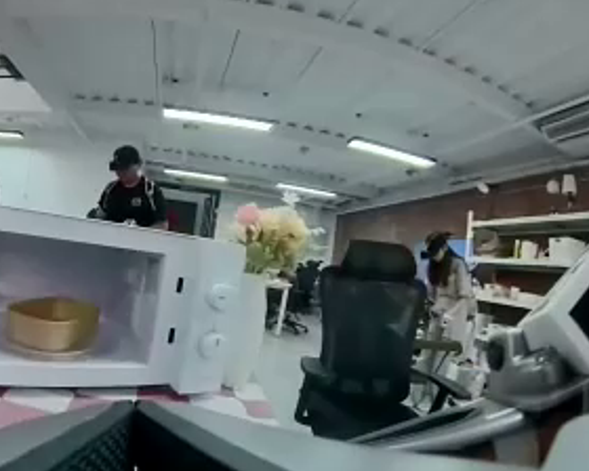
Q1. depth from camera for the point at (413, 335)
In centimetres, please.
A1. It's about 153.3 centimeters away.

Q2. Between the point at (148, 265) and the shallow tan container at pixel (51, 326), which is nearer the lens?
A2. The shallow tan container at pixel (51, 326) sits closer.

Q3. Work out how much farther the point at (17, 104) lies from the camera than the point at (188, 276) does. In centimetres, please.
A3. Roughly 244.5 centimeters.

